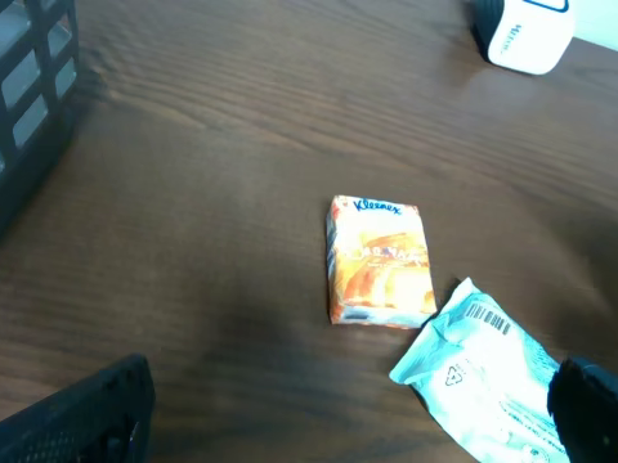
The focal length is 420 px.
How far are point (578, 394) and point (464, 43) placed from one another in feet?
1.49

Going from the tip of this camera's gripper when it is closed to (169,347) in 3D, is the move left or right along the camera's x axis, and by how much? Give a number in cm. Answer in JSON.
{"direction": "left", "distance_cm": 7.2}

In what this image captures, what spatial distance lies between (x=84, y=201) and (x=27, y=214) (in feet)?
0.08

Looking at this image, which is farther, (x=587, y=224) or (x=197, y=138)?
(x=587, y=224)

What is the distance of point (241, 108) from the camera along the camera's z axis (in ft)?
0.98

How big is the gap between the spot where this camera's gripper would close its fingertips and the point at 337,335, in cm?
12.5

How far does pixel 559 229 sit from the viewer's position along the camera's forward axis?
0.30 m

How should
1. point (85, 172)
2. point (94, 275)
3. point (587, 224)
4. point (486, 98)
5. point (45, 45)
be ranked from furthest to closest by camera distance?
point (486, 98) > point (587, 224) > point (85, 172) > point (94, 275) > point (45, 45)

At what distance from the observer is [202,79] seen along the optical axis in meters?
0.31

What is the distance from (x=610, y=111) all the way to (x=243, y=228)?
17.65 inches

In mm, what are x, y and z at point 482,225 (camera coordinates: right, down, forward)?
(124, -4, 289)

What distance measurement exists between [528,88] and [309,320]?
37.0cm

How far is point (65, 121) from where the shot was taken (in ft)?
0.76

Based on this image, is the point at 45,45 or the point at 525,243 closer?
the point at 45,45

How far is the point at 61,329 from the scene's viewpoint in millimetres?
192

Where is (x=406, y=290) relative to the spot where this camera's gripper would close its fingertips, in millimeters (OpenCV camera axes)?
(41, -4, 114)

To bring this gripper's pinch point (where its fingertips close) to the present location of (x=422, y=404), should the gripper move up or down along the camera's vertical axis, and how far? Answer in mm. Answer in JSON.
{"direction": "down", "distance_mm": 54}

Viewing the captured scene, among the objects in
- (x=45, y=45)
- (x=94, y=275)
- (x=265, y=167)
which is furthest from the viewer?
(x=265, y=167)

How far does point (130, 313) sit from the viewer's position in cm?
20.2

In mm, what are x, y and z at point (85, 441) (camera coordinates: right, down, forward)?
(-40, 38, 79)

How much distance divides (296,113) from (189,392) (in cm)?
20.4

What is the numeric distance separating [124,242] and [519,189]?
0.932ft

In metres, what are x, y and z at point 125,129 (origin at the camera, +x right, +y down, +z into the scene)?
(-0.111, -0.062, 0.265)

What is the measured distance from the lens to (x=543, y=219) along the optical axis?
12.14 inches

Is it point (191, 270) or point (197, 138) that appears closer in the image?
point (191, 270)

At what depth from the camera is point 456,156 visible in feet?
1.07

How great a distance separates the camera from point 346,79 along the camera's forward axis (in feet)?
1.15
